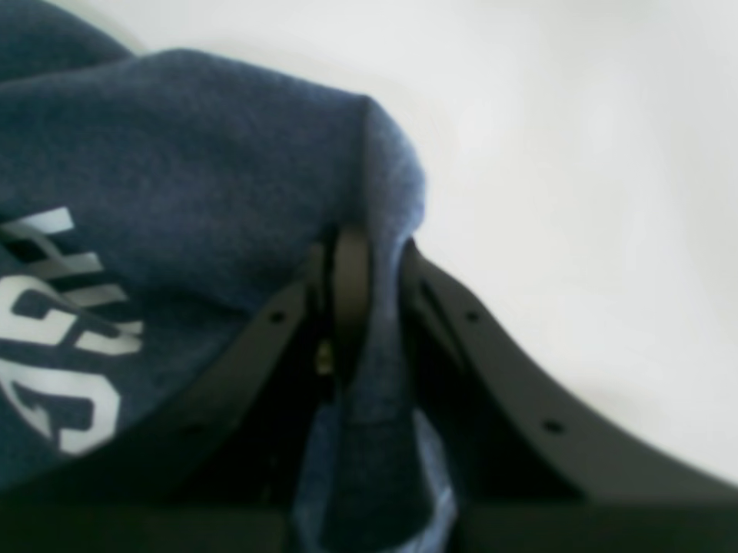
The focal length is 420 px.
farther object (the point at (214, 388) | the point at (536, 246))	The point at (536, 246)
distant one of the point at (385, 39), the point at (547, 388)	The point at (385, 39)
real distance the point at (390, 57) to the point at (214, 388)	13.4 centimetres
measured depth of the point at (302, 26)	15.7 centimetres
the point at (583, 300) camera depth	14.8 centimetres
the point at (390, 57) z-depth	15.3 centimetres
